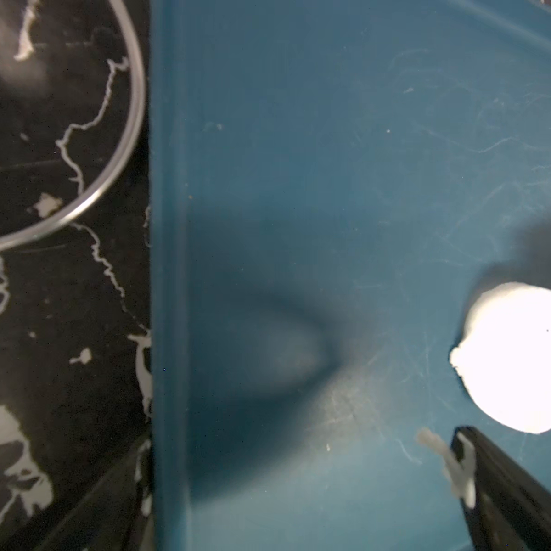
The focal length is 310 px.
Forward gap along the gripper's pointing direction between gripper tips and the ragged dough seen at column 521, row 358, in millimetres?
52 millimetres

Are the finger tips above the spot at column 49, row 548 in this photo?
Yes

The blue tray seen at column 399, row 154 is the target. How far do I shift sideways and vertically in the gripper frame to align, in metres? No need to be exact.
Right by 0.04 metres, then up by 0.07 metres

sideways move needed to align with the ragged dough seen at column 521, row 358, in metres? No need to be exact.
Right by 0.10 metres

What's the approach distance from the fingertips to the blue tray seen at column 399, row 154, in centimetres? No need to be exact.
7 centimetres

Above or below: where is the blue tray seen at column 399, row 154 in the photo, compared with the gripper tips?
Above

